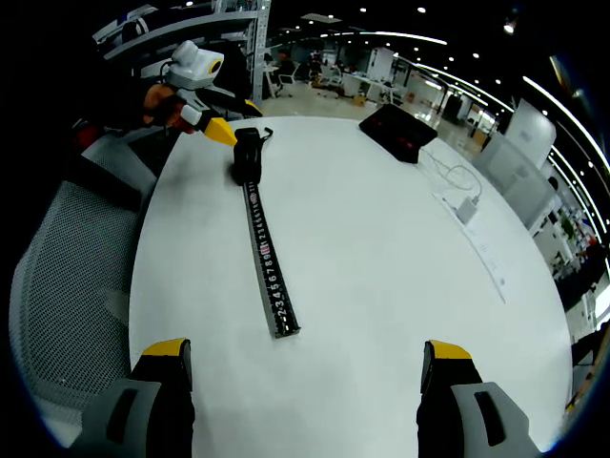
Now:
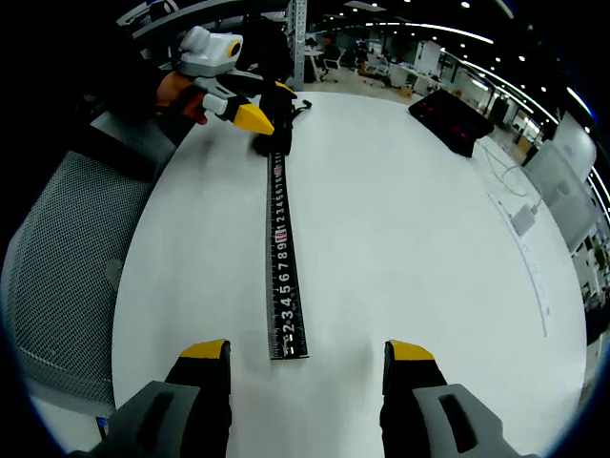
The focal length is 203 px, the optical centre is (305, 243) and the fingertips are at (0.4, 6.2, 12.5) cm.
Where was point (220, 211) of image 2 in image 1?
[211, 233]
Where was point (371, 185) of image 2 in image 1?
[329, 200]
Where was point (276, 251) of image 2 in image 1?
[264, 260]
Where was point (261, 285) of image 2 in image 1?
[257, 294]
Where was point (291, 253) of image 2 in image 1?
[275, 263]
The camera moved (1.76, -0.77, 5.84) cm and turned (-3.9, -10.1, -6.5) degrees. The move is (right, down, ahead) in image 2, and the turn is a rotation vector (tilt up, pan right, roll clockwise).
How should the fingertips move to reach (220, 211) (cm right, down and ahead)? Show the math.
Same point in image 1: (211, 233)
Lens distortion: small
Corrected for the turn = (211, 233) rotated by (3.9, 10.1, 6.5) degrees = (253, 212)
Disparity in x = 253 - 220 = 33 px
Pixels from centre = 253 - 305 = -52 px
Depth = (focal length * move right - pixels from centre * move ahead) / disparity = (203 * 1.76 - (-52) * 5.84) / 33 = (357.28 - (-303.68)) / 33 = 660.96 / 33 = 20.0 cm
Right of the camera: about -9.1 cm
Down from the camera: about -3.4 cm
Offset = (right, down, depth) - fingertips = (-9.1, -3.4, 20.0) - (0.4, 6.2, 12.5) = (-9.5, -9.6, 7.5) cm
If I closed now, would that point be between the fingertips? no
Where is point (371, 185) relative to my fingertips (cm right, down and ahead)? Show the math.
Same point in image 1: (329, 200)
Lens distortion: small
Corrected for the turn = (329, 200) rotated by (3.9, 10.1, 6.5) degrees = (373, 189)
Disparity in y = 189 - 185 = 4 px, too small to triangulate
Depth by eye: about 23.1 cm
Right of the camera: about 8.0 cm
Down from the camera: about -7.1 cm
Offset = (right, down, depth) - fingertips = (8.0, -7.1, 23.1) - (0.4, 6.2, 12.5) = (7.6, -13.3, 10.6) cm
If I closed now, would that point be between the fingertips? no
